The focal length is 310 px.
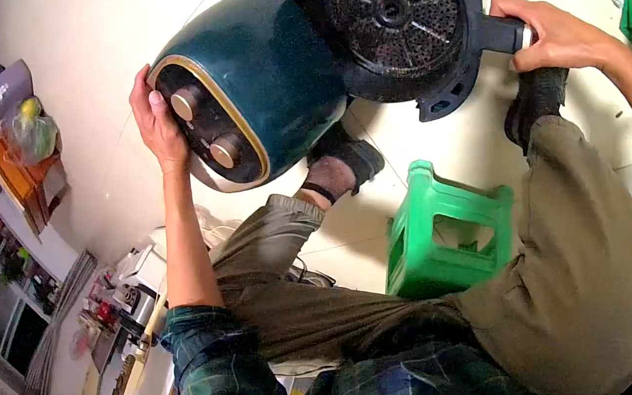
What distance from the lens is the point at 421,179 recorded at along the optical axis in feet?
2.06

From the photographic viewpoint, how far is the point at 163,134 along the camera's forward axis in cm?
34.4

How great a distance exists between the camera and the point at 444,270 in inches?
19.88

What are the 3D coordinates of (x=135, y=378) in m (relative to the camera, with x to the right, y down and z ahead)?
(-0.805, 0.728, 0.942)

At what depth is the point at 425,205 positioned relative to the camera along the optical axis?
580 mm

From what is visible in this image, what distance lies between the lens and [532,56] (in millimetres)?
196

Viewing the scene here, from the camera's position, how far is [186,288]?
1.099ft

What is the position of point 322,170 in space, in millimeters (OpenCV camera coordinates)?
(12, -52, 595)

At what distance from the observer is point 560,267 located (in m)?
0.13

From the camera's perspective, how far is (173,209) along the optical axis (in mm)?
362

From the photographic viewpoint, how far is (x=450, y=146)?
64.3 cm

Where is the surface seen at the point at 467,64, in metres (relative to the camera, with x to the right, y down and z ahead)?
(0.151, -0.142, 0.266)
